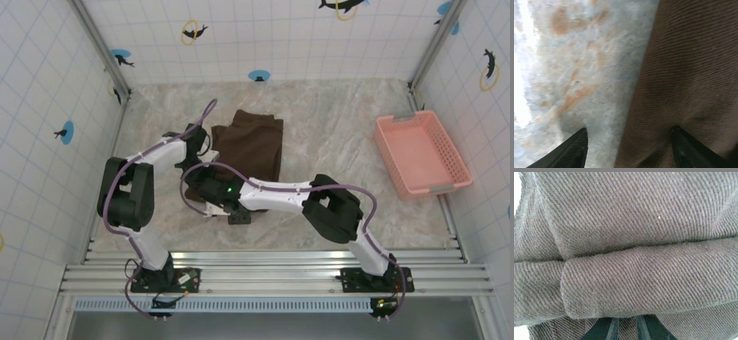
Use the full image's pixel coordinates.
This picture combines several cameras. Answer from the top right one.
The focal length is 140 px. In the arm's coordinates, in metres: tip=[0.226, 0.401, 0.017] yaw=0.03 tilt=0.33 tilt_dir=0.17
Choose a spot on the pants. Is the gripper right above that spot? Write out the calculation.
Pants: pixel (689, 70)
Spot straight below the gripper: (630, 134)
Error right in the picture ≈ 0.028 m
Error up in the picture ≈ 0.047 m
Picture right, in the arm's axes = (cos(yaw), sin(yaw)) = (cos(0.03), sin(0.03)) = (1.000, 0.030)
Picture up, in the arm's axes = (-sin(yaw), cos(yaw)) = (-0.030, 1.000)
Move = error right × picture right + error up × picture up = 0.028 × (1.000, 0.030) + 0.047 × (-0.030, 1.000) = (0.027, 0.048) m
Target = tip + move = (0.226, 0.401) + (0.027, 0.048) = (0.253, 0.449) m
Distance to move = √(0.027² + 0.048²) = 0.055 m
Lined up (within 0.02 m)? 0.055 ≥ 0.02, so no
